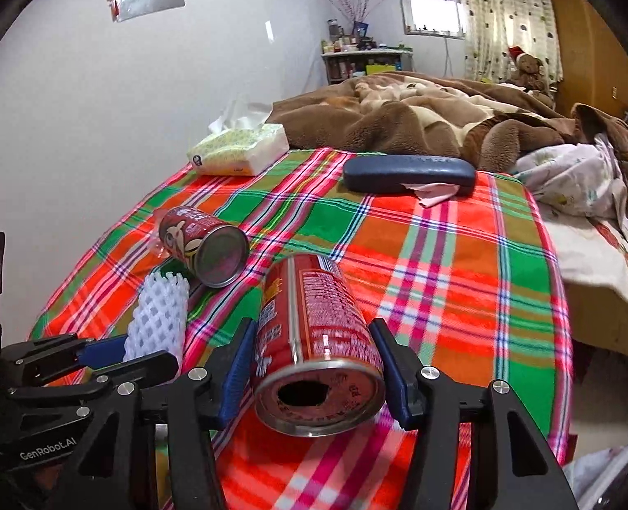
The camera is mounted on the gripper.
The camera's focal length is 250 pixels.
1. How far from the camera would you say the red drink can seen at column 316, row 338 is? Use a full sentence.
In camera coordinates, the red drink can seen at column 316, row 338 has a depth of 81mm.
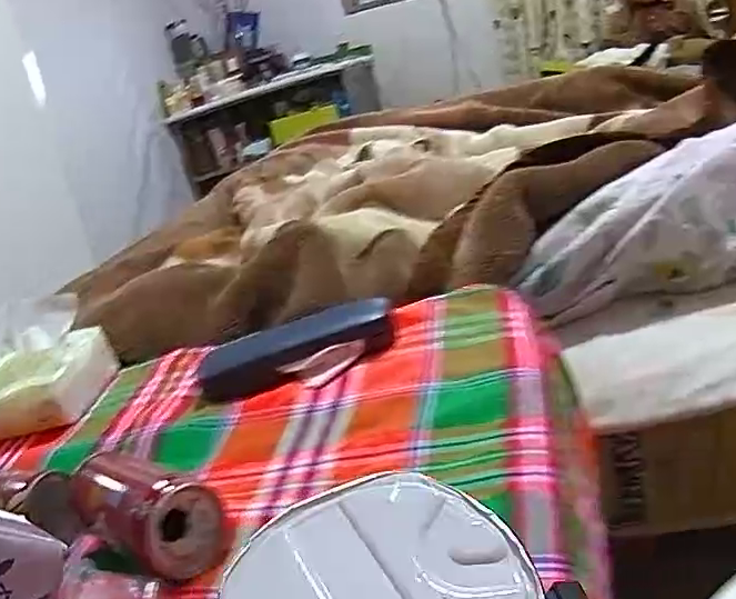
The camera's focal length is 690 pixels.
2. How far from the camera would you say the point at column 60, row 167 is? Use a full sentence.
In camera coordinates, the point at column 60, row 167 has a depth of 1850mm.
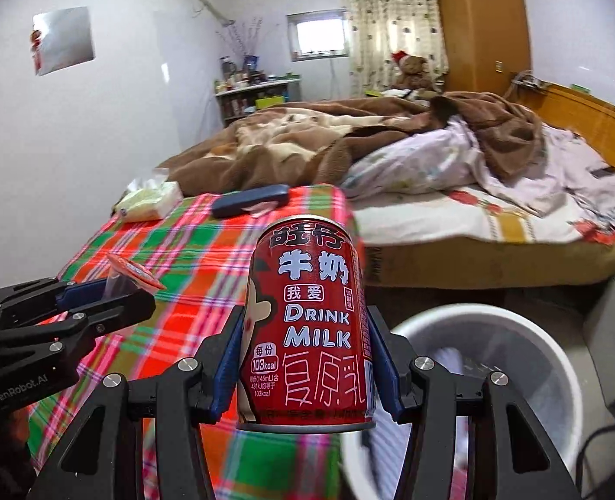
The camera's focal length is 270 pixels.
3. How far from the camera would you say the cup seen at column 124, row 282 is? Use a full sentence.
In camera coordinates, the cup seen at column 124, row 282 has a depth of 121mm.
